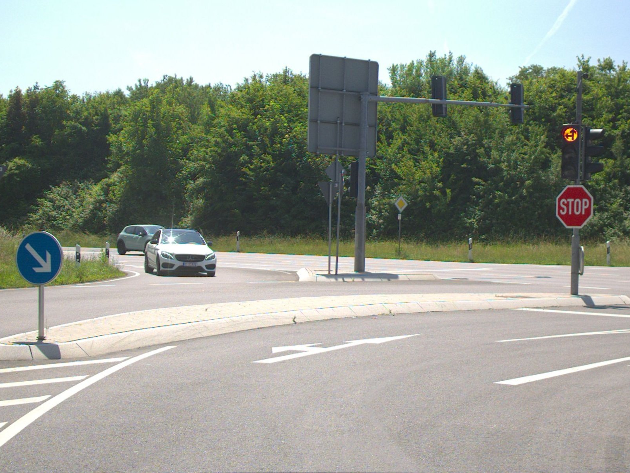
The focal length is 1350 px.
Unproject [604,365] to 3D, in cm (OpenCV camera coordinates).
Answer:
(312, 138, 1455)

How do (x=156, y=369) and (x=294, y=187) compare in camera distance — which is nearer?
(x=156, y=369)

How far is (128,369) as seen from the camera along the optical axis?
1355 centimetres

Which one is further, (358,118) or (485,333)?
(358,118)

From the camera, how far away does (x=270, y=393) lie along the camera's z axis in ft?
38.7

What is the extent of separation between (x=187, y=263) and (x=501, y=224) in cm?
3493

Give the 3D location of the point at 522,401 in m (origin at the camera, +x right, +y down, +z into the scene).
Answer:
(1.75, 1.38, 11.37)

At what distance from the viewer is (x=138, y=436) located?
9.16 meters

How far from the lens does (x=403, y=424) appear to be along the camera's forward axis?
9977mm

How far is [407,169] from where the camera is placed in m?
78.7

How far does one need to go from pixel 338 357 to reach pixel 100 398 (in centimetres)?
448

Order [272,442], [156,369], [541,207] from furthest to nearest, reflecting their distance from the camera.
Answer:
[541,207]
[156,369]
[272,442]

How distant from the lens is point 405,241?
2479 inches

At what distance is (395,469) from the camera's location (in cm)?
816

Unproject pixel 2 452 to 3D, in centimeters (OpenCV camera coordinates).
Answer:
(-198, 136, 857)

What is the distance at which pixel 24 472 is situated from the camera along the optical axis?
800 cm

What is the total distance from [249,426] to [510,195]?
212ft

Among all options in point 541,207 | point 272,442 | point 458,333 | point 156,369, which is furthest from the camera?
point 541,207

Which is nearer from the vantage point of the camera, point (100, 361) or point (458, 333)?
point (100, 361)

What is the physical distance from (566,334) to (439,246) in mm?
46223

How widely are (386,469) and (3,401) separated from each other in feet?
13.5

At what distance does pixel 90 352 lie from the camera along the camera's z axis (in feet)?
49.0

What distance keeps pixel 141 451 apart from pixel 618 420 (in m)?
3.82
